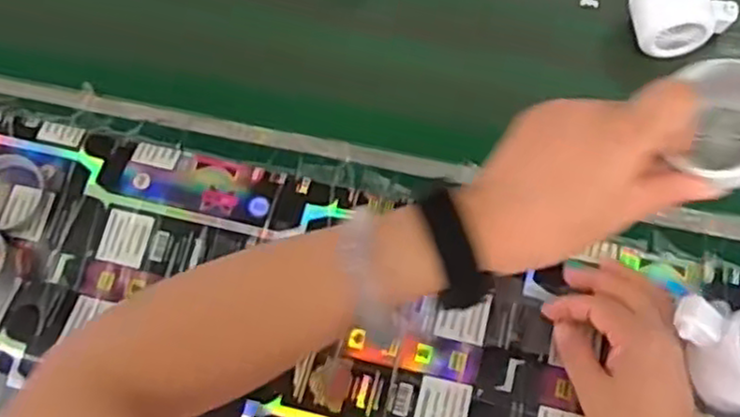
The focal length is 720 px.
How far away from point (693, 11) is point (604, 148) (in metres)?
0.283

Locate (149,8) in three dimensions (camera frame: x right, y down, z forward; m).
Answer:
(-0.211, -0.190, 0.704)

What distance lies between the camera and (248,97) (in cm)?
84.0

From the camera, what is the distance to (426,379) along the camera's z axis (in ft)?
1.600

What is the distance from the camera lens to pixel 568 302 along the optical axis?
468 millimetres

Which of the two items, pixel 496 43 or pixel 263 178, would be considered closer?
pixel 263 178

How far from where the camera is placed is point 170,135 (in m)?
0.579

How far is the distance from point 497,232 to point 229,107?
557mm

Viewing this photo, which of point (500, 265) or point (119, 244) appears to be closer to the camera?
point (500, 265)

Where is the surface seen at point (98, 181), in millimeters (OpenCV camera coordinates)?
(-208, -20, 560)

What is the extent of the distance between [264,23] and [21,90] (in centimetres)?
27.5

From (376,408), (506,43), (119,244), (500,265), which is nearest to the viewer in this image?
(500,265)

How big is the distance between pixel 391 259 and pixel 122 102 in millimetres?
377

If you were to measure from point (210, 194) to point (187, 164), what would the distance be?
0.035m

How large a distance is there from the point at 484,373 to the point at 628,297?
10.9cm

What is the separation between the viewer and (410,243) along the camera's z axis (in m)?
0.347

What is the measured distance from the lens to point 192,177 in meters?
0.556

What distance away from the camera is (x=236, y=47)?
31.39 inches

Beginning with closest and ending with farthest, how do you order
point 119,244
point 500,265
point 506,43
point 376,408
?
point 500,265 → point 376,408 → point 119,244 → point 506,43

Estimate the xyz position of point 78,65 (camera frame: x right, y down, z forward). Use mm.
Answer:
(-269, -132, 680)

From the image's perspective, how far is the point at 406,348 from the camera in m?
0.496

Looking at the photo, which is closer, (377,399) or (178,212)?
(377,399)

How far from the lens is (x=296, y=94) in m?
0.871
